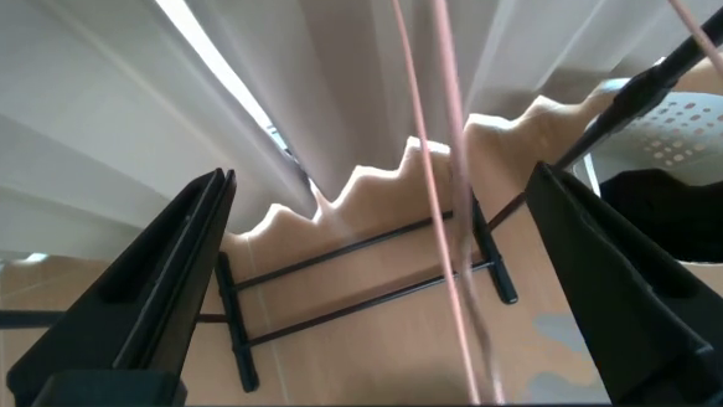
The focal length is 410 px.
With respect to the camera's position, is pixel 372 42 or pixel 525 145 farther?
pixel 525 145

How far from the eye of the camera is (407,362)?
109.2 cm

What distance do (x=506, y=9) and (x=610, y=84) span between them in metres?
0.65

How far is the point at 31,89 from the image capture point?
0.47 m

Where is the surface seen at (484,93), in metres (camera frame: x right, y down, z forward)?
(0.305, -0.274, 1.011)

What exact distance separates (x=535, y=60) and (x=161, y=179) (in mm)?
823

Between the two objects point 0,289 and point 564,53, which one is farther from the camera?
point 0,289

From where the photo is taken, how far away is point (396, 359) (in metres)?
1.10

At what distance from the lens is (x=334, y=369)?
1104 millimetres

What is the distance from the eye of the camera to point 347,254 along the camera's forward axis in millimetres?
1189

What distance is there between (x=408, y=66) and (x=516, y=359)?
80.7 centimetres

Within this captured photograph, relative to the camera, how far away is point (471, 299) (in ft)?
3.65

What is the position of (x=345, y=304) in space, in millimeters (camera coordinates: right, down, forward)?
(-46, 285, 1149)

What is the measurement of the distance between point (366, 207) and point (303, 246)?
22.2 cm

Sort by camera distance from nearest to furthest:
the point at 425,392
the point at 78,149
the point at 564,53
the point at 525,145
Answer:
1. the point at 78,149
2. the point at 564,53
3. the point at 425,392
4. the point at 525,145

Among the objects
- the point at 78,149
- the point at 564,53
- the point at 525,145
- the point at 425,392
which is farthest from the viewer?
the point at 525,145

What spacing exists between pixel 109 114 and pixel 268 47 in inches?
9.85

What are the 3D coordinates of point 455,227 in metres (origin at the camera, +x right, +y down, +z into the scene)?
(0.270, 0.069, 1.171)

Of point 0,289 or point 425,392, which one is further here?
point 0,289

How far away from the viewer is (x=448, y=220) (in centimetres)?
118.3

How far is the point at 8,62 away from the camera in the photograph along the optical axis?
0.43 metres

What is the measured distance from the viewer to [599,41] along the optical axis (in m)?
0.89

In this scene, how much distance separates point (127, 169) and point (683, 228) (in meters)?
1.09
